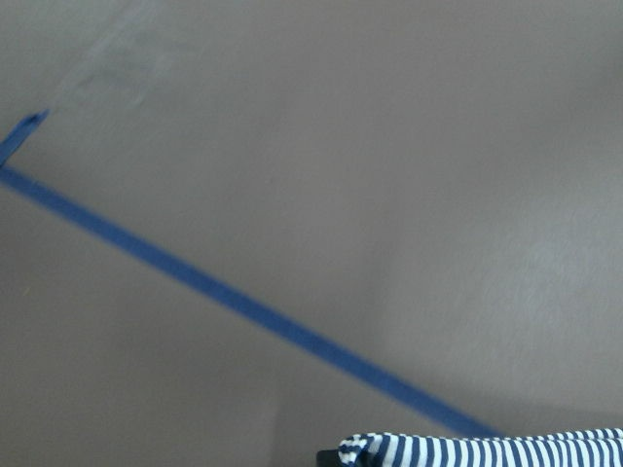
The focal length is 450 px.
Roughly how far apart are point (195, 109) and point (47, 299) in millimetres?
130

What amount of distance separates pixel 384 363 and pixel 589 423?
102 millimetres

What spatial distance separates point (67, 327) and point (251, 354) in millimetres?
89

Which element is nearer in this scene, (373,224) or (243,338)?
(243,338)

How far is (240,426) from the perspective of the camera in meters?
0.206

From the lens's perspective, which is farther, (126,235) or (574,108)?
(574,108)

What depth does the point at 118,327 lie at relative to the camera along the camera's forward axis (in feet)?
0.716

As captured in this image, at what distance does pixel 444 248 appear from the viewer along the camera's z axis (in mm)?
245

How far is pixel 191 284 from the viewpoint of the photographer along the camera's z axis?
22.8cm

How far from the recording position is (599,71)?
0.985 feet

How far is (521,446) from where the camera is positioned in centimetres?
19.9

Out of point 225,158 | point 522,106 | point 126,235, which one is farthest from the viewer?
point 522,106

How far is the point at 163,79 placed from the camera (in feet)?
0.891

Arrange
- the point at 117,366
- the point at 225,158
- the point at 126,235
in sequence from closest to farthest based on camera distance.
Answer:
the point at 117,366, the point at 126,235, the point at 225,158

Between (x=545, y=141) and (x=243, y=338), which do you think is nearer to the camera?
(x=243, y=338)

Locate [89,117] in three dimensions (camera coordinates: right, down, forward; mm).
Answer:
(-127, -68, 258)

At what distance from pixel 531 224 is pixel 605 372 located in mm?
83

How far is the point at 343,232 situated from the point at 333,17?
152 millimetres

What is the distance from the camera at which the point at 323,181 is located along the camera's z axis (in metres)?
0.255

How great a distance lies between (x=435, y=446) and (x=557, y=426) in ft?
0.226

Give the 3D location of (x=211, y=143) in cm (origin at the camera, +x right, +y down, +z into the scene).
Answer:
(-5.7, -5.3, 25.8)

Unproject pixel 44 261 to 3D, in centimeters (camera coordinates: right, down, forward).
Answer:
(-13.4, 1.3, 22.7)

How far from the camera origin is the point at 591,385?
0.729 ft
